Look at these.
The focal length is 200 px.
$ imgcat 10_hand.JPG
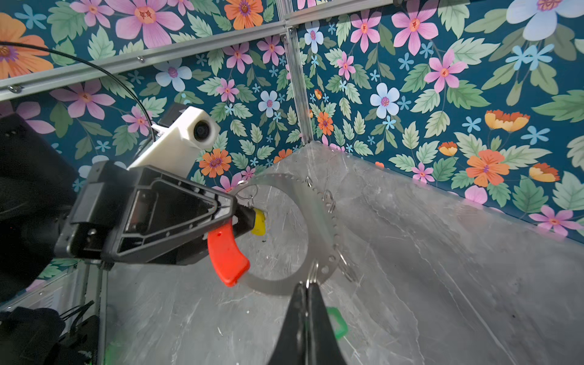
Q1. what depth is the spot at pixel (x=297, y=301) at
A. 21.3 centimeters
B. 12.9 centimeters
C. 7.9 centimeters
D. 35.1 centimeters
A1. C. 7.9 centimeters

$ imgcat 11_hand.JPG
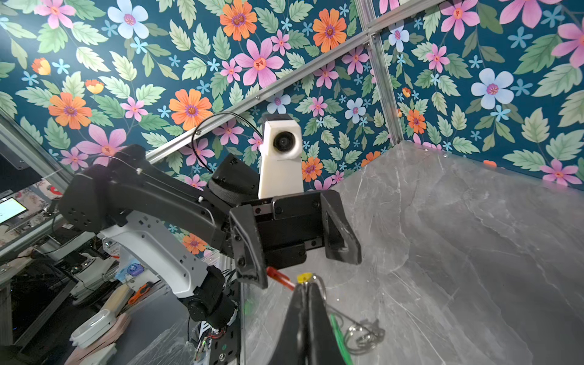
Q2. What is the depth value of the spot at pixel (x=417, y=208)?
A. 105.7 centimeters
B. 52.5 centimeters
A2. B. 52.5 centimeters

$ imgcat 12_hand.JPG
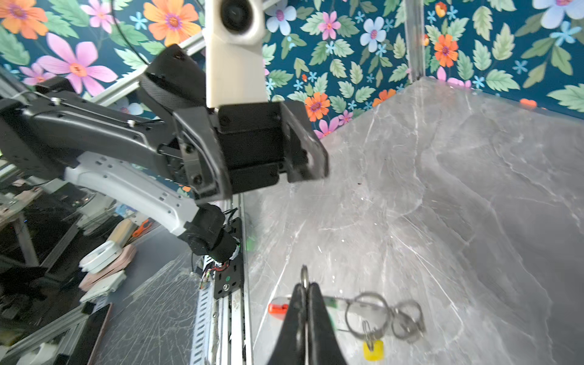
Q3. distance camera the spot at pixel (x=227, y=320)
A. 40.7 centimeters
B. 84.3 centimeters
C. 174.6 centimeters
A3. A. 40.7 centimeters

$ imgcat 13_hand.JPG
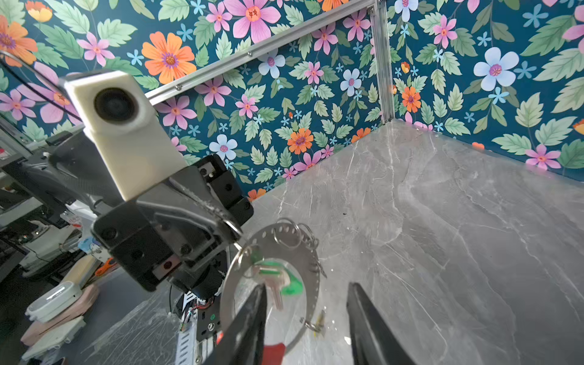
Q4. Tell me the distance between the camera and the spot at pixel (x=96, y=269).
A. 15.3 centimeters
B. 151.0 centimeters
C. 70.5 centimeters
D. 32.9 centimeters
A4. C. 70.5 centimeters

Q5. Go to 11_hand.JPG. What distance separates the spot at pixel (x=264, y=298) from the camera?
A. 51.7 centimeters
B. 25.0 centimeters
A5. A. 51.7 centimeters

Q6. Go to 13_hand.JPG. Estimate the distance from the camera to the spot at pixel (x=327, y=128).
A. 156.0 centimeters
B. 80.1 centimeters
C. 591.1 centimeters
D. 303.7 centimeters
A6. B. 80.1 centimeters

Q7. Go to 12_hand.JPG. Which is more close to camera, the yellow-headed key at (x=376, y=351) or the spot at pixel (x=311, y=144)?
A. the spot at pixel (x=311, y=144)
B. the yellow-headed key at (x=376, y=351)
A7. A. the spot at pixel (x=311, y=144)

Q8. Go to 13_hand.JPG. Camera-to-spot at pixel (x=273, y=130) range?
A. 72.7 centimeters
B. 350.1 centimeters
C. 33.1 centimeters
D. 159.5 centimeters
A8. A. 72.7 centimeters

